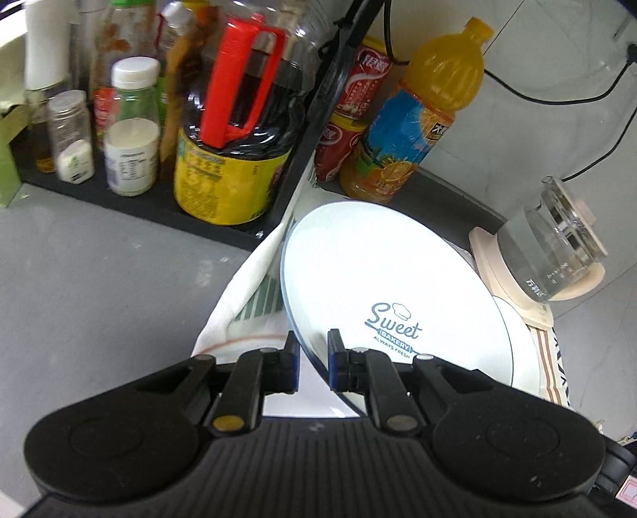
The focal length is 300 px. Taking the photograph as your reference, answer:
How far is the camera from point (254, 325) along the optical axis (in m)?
0.240

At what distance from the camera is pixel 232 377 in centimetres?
8.1

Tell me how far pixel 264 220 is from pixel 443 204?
31.4cm

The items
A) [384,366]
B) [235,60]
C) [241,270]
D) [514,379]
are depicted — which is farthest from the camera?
[514,379]

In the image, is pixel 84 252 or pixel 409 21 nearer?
pixel 84 252

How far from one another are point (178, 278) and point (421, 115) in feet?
0.952

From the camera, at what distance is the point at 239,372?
85 mm

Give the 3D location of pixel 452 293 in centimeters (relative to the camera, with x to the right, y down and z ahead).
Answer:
(11.6, 2.3, 23.1)

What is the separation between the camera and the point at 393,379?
0.083m

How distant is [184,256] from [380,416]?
0.237 metres

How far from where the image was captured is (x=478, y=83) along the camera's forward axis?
240mm

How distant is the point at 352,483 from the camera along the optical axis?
0.140ft

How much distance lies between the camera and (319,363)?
0.489 feet

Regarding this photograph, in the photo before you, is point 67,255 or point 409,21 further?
point 409,21

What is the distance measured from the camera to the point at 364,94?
28.7 cm

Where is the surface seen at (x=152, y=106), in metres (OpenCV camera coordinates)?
(-0.140, -0.137, 0.200)

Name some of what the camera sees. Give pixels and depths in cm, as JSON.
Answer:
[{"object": "orange juice bottle", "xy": [414, 120], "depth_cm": 28.0}, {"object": "dark jug", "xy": [235, 132], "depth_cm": 19.3}]

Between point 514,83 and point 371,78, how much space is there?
0.224 m
